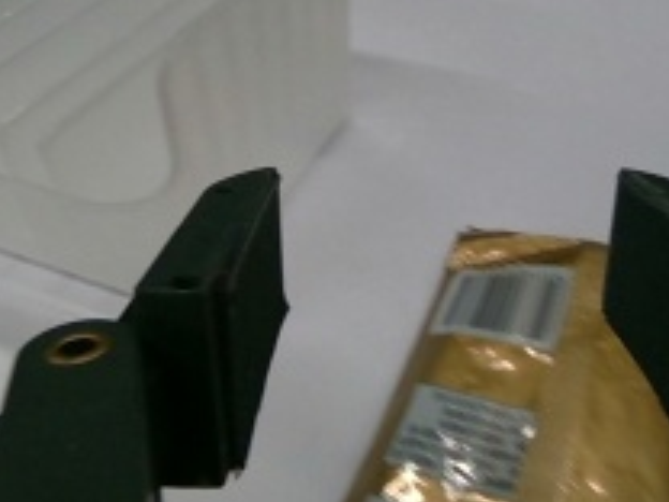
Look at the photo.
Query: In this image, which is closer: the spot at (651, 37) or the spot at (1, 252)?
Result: the spot at (1, 252)
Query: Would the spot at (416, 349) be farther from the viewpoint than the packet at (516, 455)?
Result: yes
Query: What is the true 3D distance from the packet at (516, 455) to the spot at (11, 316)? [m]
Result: 0.172 m
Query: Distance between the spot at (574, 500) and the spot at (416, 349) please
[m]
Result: 0.057 m
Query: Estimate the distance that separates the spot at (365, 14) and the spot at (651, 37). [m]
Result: 0.146 m
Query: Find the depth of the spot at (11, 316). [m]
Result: 0.244 m
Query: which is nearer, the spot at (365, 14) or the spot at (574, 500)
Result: the spot at (574, 500)
